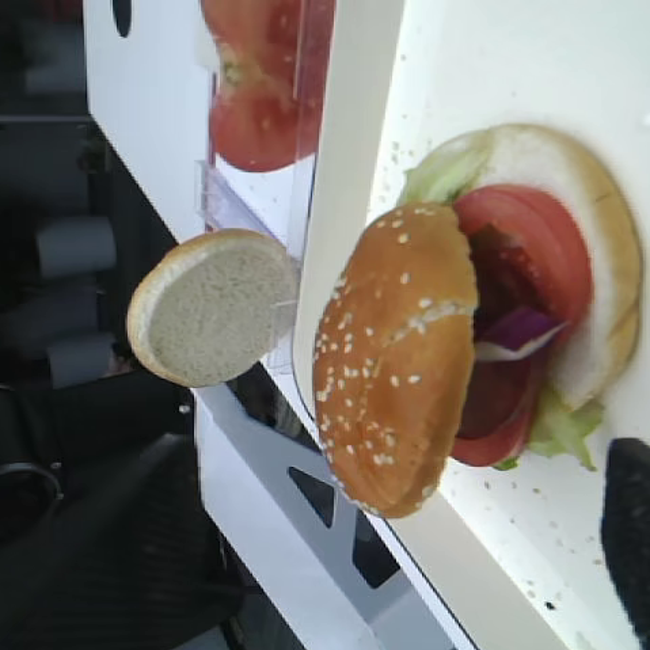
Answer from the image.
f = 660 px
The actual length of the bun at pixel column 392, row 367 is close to 8.2 cm.
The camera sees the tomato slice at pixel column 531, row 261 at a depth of 18.0 cm.
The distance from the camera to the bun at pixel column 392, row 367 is 15.5 cm.
